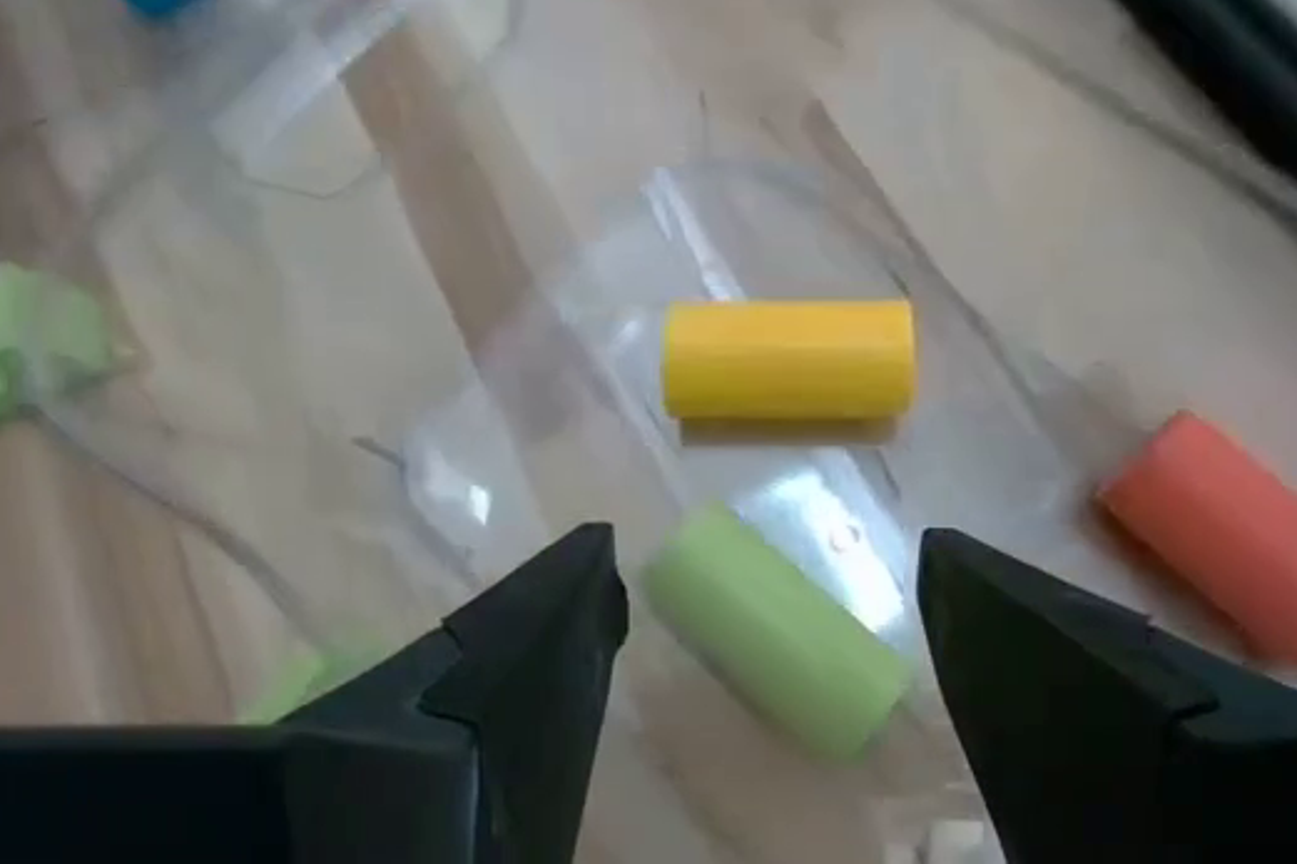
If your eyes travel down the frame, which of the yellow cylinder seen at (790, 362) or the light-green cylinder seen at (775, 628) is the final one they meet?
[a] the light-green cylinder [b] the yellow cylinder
[a] the light-green cylinder
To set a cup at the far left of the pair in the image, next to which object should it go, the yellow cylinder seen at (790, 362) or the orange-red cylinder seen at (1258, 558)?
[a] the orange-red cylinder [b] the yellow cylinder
[b] the yellow cylinder
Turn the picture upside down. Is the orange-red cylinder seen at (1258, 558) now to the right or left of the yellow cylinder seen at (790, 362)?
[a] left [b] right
[a] left
